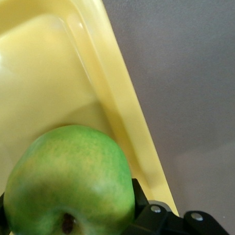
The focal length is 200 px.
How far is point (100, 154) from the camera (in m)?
0.12
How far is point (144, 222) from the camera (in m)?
0.10
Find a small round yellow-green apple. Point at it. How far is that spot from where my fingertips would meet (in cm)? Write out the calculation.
Where the fingertips would meet: pixel (75, 184), depth ≈ 16.4 cm
Small round yellow-green apple: pixel (71, 181), depth ≈ 10.5 cm
Forward = object depth − fingertip depth = 10.5 − 16.4 = -5.9 cm
Right of the fingertips ≈ 0.2 cm
Down from the fingertips ≈ -2.3 cm
Total distance = √(forward² + right² + down²) = √((-5.9)² + 0.2² + (-2.3)²) = 6.3 cm
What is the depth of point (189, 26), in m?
0.14
